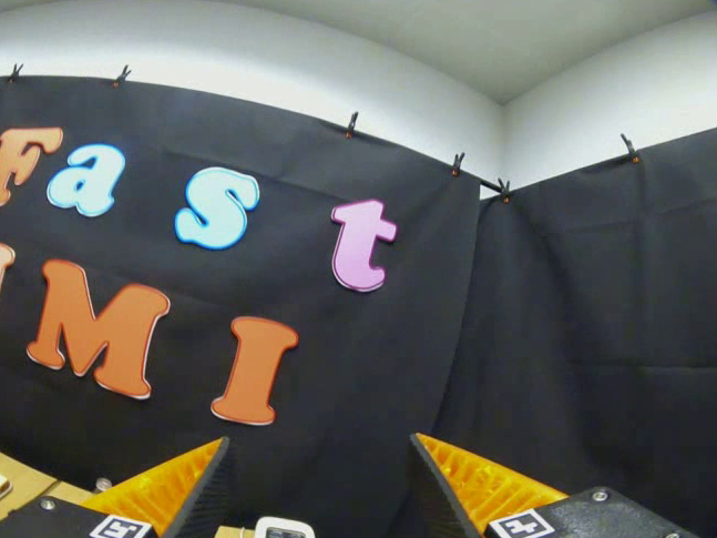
[request] Distance of point (217, 124) from the lens in centimeters? Leave out the unit.
[reply] 80.5
[request] Is point (622, 284) nearer to the camera than point (237, 119), or the other way round?
[reply] point (622, 284)
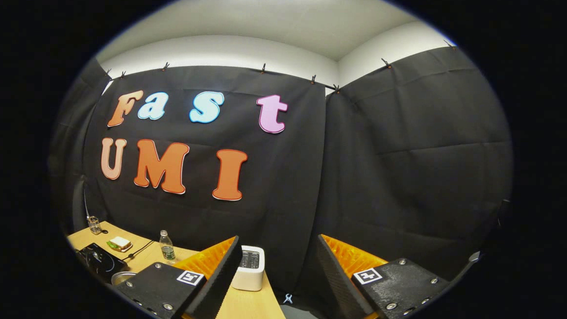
[request] Distance of point (306, 128) from the lens in centimeters? Leave out the unit.
[reply] 91.3
[request] Is point (358, 213) nearer to the camera than point (407, 182), or the other way round?
[reply] point (407, 182)
